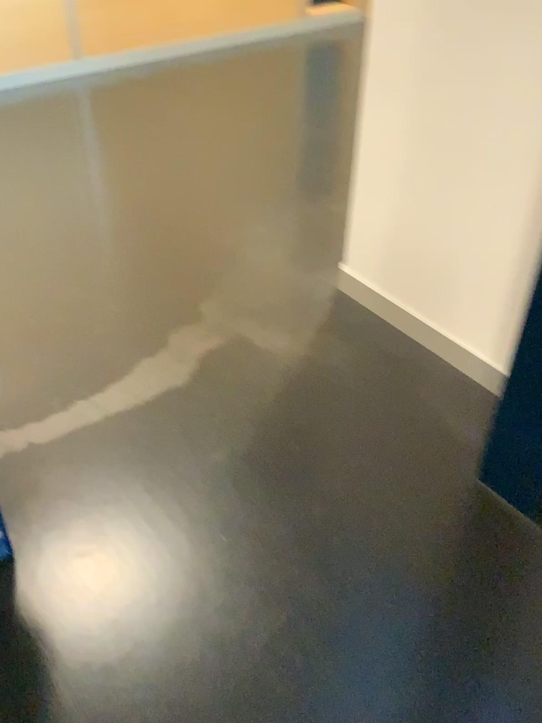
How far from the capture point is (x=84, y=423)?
191cm

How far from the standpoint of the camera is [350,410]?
198 centimetres

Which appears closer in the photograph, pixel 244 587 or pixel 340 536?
pixel 244 587

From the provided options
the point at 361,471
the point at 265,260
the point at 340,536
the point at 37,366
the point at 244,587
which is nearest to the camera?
the point at 244,587

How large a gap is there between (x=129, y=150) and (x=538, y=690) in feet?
9.18

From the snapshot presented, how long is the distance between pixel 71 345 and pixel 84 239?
671mm

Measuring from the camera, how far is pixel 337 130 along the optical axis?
353 centimetres

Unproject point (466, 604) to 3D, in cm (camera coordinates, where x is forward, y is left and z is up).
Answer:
(152, -40, -50)

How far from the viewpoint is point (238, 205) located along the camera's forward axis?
2.94 metres

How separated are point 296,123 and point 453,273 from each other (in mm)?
1932

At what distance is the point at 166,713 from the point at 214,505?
49cm

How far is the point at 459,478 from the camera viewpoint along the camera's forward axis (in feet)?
5.88

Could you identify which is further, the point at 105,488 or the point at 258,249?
the point at 258,249

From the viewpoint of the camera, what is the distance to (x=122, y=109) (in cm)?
378

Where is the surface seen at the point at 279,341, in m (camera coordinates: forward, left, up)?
(2.21, -0.02, 0.06)

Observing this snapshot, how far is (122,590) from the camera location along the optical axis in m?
1.52

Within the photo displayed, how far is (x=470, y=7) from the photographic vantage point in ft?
5.43

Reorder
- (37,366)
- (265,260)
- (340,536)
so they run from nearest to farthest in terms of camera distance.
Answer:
(340,536)
(37,366)
(265,260)

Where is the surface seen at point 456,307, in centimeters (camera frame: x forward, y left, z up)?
(205, -53, 15)

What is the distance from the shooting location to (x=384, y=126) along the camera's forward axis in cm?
201

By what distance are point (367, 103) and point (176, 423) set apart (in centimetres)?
104

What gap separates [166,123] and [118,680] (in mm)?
2908

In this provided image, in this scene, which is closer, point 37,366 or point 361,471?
point 361,471
